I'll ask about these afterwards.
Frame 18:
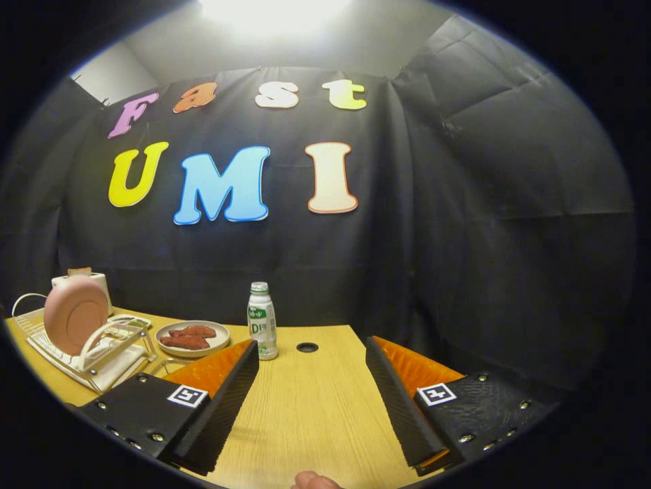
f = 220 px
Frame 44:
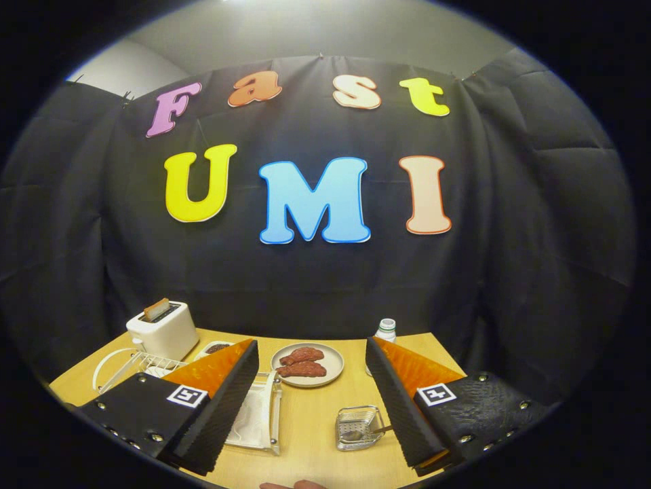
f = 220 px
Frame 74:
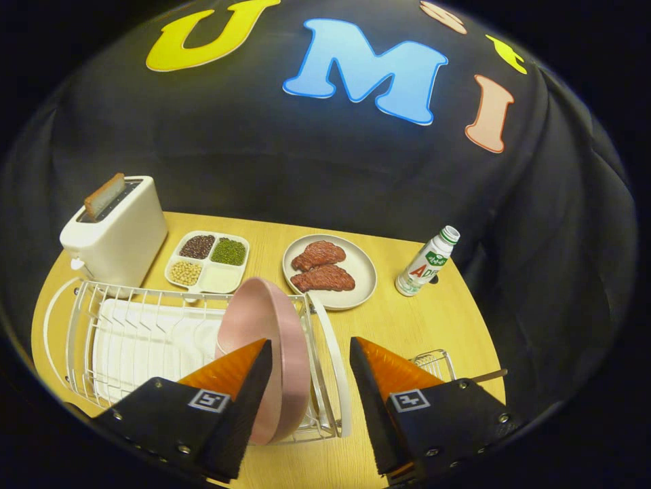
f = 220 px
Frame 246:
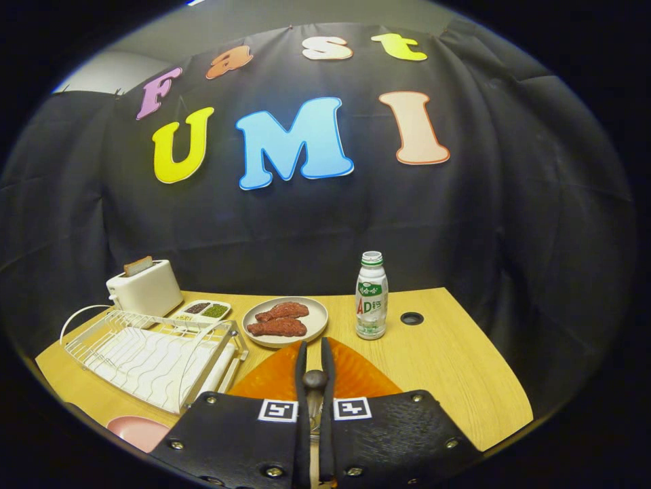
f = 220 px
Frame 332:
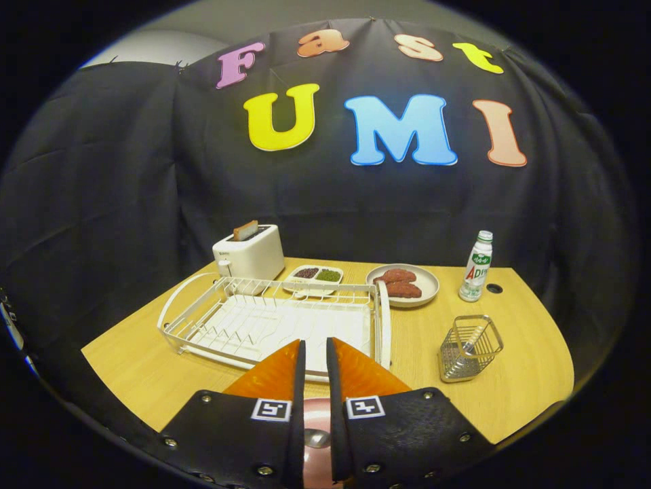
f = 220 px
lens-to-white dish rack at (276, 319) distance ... 452 mm
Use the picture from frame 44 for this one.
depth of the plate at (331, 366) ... 524 mm
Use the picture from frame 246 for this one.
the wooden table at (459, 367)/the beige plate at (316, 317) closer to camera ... The wooden table
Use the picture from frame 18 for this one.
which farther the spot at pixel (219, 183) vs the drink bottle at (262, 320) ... The spot at pixel (219, 183)
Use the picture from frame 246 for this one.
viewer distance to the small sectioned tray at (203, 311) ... 518 mm
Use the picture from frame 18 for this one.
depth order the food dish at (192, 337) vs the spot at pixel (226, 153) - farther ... The spot at pixel (226, 153)
